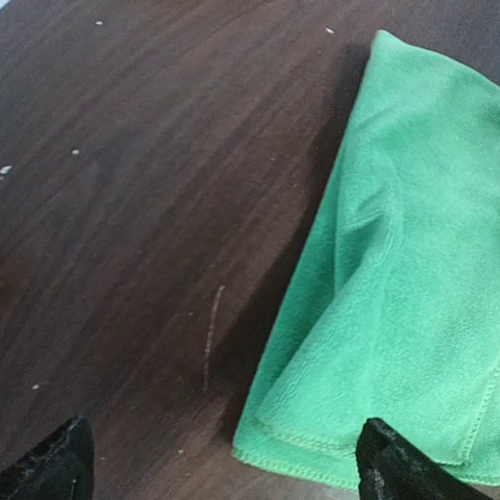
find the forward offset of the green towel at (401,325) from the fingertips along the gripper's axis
0.070m.
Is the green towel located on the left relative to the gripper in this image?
Nope.
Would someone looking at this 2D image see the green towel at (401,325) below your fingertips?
Nope.
